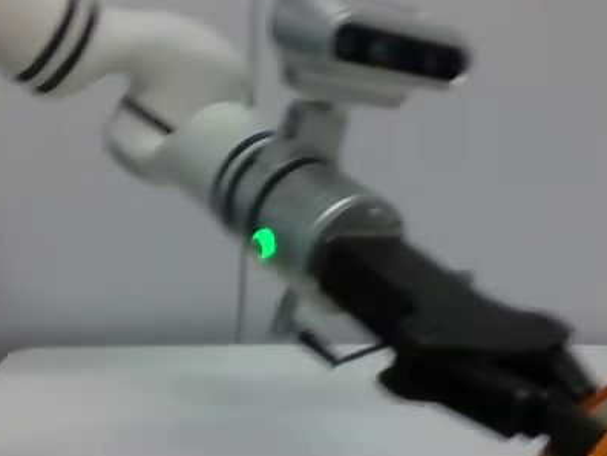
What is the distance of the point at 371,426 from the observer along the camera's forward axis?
727mm

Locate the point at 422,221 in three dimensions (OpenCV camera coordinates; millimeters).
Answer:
(110, -6, 861)

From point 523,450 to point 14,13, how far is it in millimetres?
469

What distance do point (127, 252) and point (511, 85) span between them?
375 mm

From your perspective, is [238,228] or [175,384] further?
[175,384]

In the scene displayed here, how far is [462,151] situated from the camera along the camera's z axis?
849mm

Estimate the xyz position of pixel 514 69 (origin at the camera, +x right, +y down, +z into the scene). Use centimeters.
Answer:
(18.9, -14.1, 83.7)

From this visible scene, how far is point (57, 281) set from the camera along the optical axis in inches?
32.55

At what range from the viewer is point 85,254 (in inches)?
32.43

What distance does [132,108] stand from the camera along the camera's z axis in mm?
573

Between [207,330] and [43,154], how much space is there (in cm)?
21.5

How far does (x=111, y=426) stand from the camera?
712mm

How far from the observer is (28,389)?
76.8 cm

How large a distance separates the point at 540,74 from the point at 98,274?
0.434m

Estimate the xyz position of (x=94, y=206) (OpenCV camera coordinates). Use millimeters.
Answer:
(-182, -19, 814)

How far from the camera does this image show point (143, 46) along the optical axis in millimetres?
546

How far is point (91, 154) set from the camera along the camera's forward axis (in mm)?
802

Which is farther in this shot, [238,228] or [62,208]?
[62,208]

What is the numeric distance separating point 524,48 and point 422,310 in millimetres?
462

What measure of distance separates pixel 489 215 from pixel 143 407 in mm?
363
